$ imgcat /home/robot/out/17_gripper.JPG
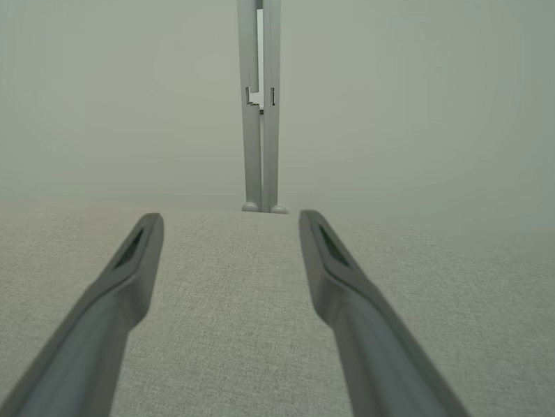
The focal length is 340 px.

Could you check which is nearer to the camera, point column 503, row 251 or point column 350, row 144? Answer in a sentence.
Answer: Point column 503, row 251 is in front.
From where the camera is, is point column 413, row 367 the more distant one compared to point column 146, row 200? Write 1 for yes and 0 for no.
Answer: 0
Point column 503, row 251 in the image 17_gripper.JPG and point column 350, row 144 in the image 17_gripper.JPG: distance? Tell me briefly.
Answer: ~36.2 cm
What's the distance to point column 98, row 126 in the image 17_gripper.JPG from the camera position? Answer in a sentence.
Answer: Point column 98, row 126 in the image 17_gripper.JPG sits about 77.6 cm away.
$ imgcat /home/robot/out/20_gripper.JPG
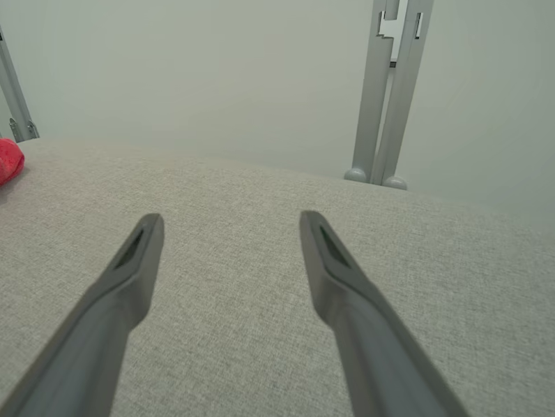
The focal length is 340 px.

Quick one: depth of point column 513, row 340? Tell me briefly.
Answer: Depth: 20.6 cm.
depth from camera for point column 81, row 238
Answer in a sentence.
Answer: Its depth is about 26.1 cm.
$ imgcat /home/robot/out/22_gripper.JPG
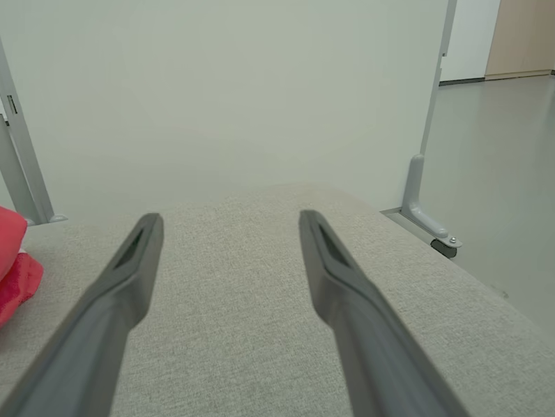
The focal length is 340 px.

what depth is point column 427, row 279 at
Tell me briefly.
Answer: Roughly 36.4 cm from the viewpoint.
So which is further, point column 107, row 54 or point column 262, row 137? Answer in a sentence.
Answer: Point column 262, row 137 is farther.
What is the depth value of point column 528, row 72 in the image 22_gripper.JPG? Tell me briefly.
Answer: 339.8 cm from the camera.
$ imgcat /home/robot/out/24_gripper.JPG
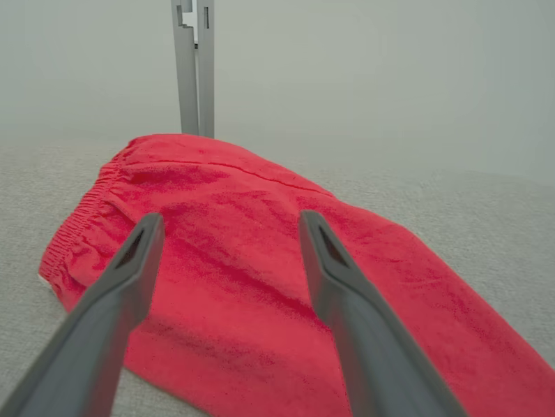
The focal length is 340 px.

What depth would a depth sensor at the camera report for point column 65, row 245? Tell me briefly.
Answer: Depth: 20.4 cm.
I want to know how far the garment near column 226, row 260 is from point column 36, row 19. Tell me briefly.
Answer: roughly 72.0 cm
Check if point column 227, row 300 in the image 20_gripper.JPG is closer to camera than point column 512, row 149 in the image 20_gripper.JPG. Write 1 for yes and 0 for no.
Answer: 1
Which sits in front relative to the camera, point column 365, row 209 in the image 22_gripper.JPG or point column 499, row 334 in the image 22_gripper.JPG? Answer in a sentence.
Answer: It looks like point column 499, row 334 in the image 22_gripper.JPG is nearer.
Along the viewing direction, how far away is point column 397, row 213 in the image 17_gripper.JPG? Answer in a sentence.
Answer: It's about 77.3 cm away.
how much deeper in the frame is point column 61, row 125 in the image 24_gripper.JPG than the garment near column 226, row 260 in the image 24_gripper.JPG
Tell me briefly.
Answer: 51.5 cm.
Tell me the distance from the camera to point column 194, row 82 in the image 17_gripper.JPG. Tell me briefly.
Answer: About 71.0 cm from the camera.
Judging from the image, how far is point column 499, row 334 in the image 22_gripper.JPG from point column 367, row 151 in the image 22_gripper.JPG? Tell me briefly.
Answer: Best guess: 67.7 cm.
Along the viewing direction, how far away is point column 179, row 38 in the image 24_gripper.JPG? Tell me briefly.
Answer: 62.2 cm or so.
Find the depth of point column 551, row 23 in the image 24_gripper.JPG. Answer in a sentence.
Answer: The depth is 59.4 cm.
